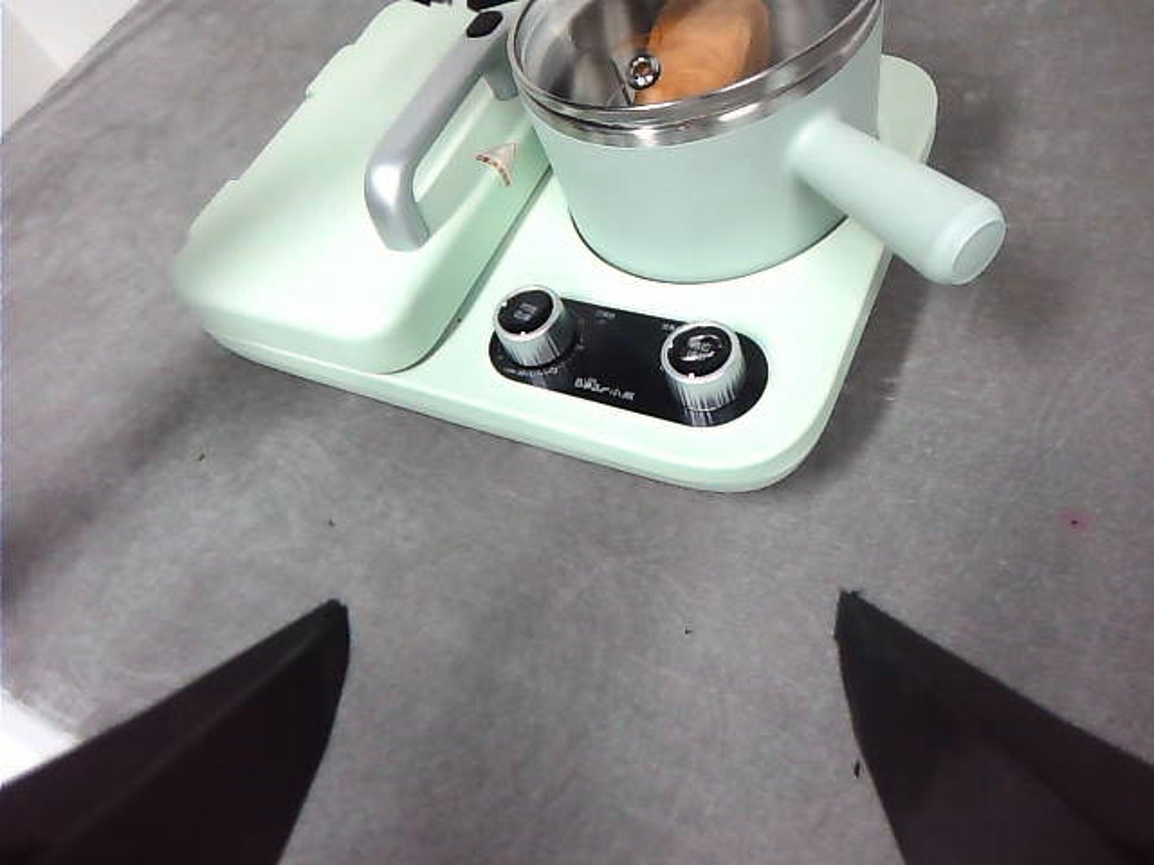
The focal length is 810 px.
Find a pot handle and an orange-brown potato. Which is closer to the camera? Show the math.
Pot handle: pixel (943, 226), depth ≈ 27.5 cm
Orange-brown potato: pixel (711, 44), depth ≈ 33.7 cm
Compare the depths: 27.5 < 33.7
Closer: pot handle
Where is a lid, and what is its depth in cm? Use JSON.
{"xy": [610, 71], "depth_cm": 35.4}
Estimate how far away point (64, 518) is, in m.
0.485
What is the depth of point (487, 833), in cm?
32.7
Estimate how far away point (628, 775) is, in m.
0.324
